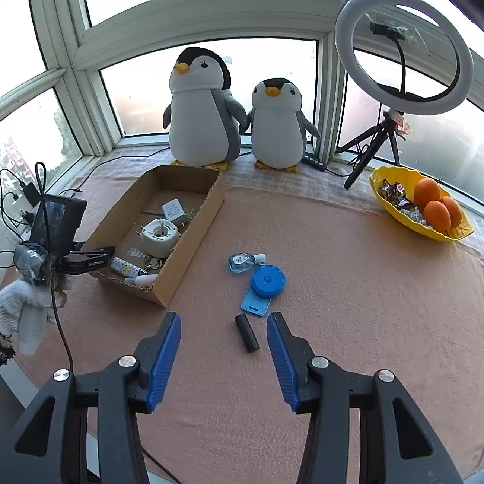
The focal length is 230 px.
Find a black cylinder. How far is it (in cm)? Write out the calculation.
Position in the image: (245, 330)
Endpoints: (238, 314), (254, 351)
Size in the image = √((254 − 238)² + (351 − 314)²) = 40 px
True size ≈ 5.2 cm
Distance = focal length × true size ÷ size in the image = 230 × 5.2 ÷ 40 = 29.9 cm
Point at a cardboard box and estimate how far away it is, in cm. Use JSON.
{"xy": [198, 188], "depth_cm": 45.7}
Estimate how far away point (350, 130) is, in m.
0.442
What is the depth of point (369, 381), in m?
0.065
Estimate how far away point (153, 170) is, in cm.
45.3
